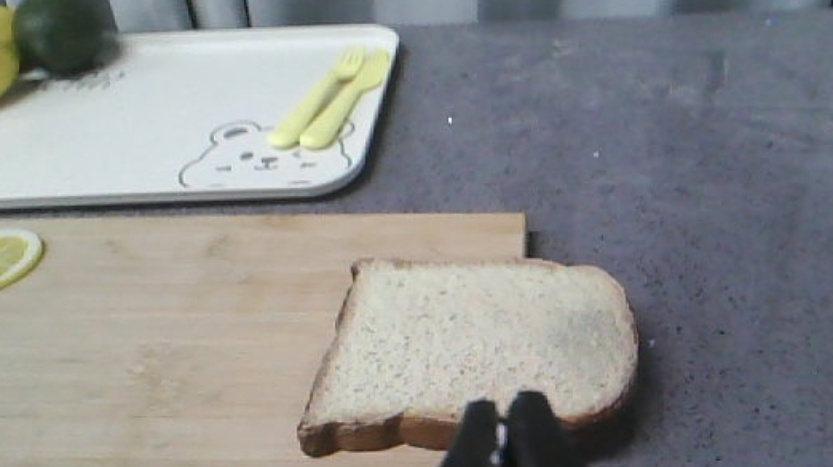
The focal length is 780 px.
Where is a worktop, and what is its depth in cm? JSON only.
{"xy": [792, 196], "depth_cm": 48.0}
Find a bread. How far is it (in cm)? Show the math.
Pixel: (474, 349)
Opposite edges: (323, 358), (638, 355)
Size in pixels = √((638 - 323)² + (358 - 355)²) = 315 px
Physical size ≈ 13.8 cm
Distance = focal length × physical size / size in pixels = 780 × 13.8 / 315 = 34.2 cm
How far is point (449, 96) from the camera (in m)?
0.61
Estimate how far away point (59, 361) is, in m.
0.38
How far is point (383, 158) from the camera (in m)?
0.54
